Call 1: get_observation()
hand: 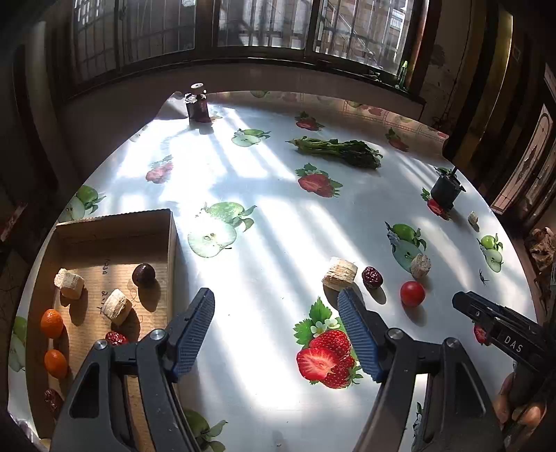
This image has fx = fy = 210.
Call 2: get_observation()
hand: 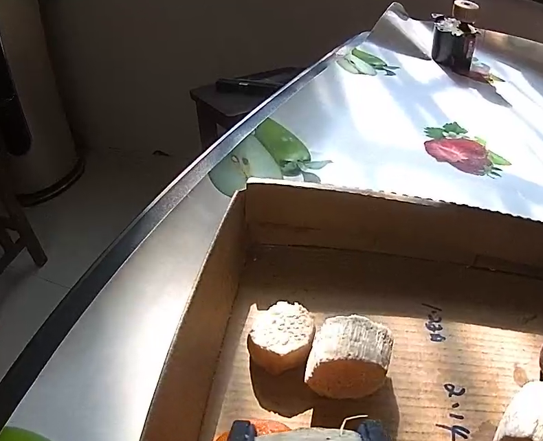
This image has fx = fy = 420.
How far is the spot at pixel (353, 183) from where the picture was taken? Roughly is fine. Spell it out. Eleven inches.
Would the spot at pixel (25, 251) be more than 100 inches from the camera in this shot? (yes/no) No.
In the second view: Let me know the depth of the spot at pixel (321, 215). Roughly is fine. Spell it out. Eight inches.
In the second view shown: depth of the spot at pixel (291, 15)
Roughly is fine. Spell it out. Forty-nine inches.
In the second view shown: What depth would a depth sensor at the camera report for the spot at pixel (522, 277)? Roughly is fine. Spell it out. Eight inches.
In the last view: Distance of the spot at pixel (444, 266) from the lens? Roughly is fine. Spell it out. Eight inches.
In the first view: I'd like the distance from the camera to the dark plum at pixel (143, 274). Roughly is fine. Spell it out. Seven inches.
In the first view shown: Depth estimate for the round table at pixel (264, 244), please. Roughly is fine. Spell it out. Ten inches.
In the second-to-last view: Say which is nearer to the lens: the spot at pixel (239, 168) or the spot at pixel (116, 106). The spot at pixel (239, 168).
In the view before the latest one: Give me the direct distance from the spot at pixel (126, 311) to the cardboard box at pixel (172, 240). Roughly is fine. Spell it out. Four inches.
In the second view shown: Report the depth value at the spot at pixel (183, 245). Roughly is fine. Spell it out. Nine inches.
